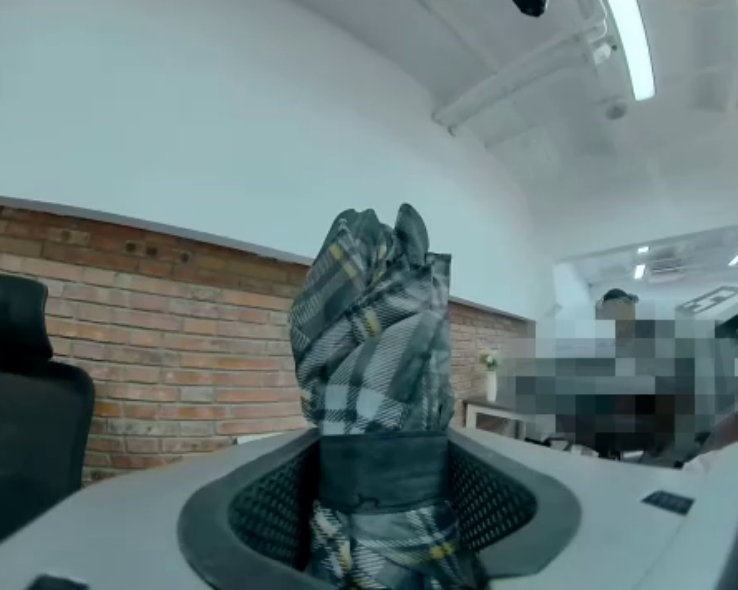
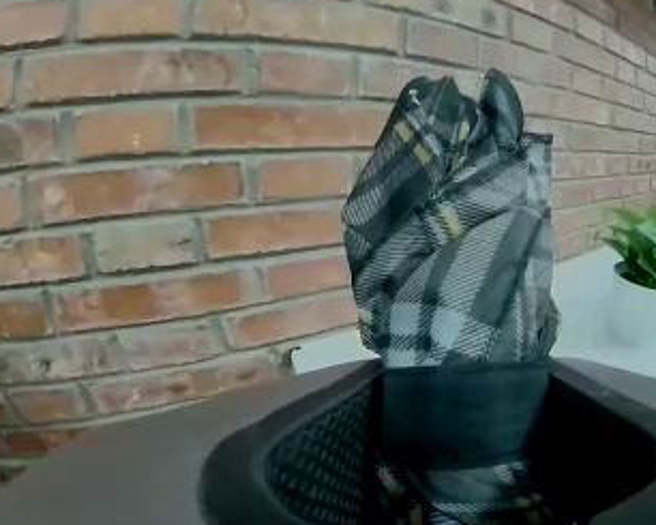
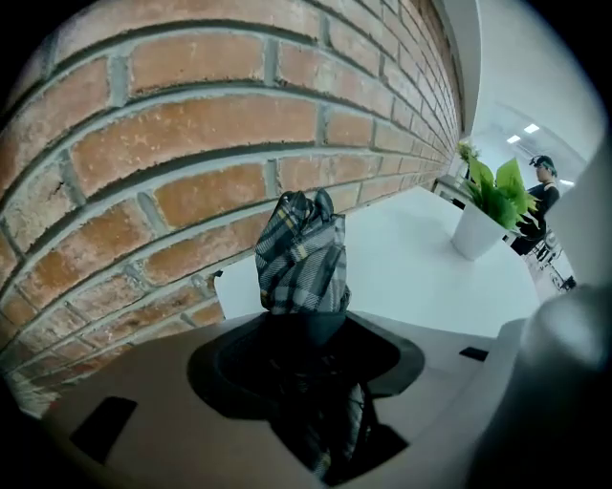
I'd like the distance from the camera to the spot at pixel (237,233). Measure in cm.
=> 18.0
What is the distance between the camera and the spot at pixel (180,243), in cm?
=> 13.4
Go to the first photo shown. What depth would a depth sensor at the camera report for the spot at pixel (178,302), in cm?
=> 76.4
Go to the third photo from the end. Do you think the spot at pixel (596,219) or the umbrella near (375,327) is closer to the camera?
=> umbrella near (375,327)
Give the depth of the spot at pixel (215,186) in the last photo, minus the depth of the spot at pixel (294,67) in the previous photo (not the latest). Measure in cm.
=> -20.6
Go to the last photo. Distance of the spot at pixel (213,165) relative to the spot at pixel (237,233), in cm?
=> 9.0
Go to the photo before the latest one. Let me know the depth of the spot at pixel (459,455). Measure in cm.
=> 8.6
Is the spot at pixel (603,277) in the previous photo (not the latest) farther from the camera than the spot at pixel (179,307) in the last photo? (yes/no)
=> yes
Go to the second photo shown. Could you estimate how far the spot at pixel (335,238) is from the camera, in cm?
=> 42.2
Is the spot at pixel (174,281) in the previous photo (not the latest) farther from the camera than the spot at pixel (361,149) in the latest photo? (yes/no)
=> yes
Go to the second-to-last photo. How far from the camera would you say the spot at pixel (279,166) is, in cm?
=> 37.4
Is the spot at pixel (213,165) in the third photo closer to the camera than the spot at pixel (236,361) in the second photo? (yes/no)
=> yes
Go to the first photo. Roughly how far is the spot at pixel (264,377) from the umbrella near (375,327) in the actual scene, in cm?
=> 96.2
